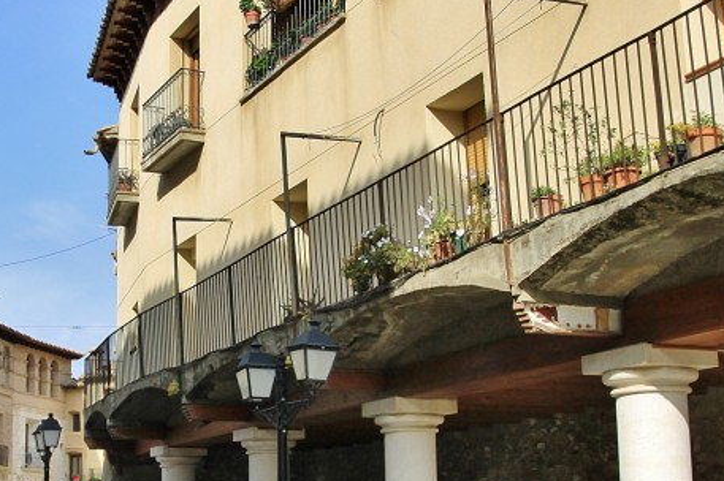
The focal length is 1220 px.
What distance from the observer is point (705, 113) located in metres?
9.62

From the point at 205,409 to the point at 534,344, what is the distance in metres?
6.28

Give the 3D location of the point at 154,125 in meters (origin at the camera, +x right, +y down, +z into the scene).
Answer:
(-3.54, -1.96, 20.55)

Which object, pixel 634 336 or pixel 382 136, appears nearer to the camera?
pixel 634 336

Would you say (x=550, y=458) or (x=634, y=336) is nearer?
(x=634, y=336)

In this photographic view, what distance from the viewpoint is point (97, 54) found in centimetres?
2410

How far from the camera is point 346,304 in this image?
11.7m

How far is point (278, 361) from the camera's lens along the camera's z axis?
12.2 metres

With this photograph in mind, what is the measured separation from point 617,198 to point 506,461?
782 centimetres

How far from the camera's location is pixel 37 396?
5819 centimetres

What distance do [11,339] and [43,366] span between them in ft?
12.6

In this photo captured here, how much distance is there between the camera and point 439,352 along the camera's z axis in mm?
12182

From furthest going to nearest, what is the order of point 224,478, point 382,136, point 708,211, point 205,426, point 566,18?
1. point 224,478
2. point 205,426
3. point 382,136
4. point 566,18
5. point 708,211

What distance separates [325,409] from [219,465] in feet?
23.7

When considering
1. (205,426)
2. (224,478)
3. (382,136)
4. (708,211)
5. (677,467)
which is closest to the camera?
(708,211)

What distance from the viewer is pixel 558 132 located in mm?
10848

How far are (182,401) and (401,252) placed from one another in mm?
5318

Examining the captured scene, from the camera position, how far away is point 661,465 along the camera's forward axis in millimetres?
9383

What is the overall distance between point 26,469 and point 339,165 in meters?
45.3

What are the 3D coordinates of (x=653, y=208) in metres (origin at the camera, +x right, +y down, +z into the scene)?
(1.84, -0.20, 7.98)

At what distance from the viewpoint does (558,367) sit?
10.4 m

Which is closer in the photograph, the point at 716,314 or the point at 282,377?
the point at 716,314

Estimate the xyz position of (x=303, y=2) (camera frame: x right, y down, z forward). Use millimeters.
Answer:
(-810, -3229, 16615)
